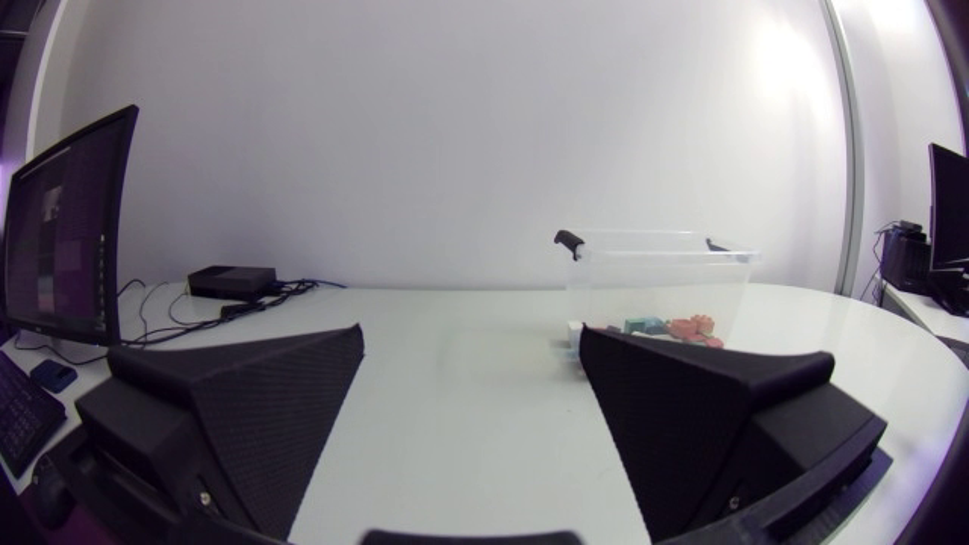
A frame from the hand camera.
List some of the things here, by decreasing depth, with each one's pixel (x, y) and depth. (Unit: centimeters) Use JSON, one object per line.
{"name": "black cable", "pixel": [291, 288], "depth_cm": 75.9}
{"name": "black box", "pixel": [226, 282], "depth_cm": 66.9}
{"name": "pink object", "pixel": [680, 329], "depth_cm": 38.4}
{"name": "clear plastic bin", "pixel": [688, 286], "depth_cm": 36.7}

